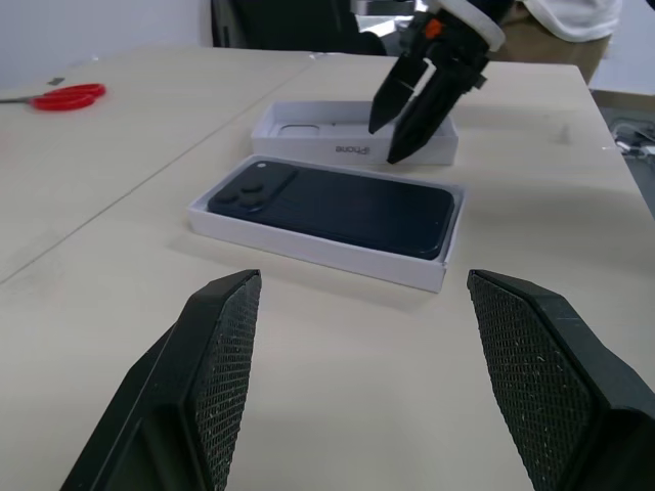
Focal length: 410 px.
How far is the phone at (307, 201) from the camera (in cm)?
28.0
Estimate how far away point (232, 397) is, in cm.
7.6
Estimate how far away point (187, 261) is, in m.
0.264
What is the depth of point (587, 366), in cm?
6.2
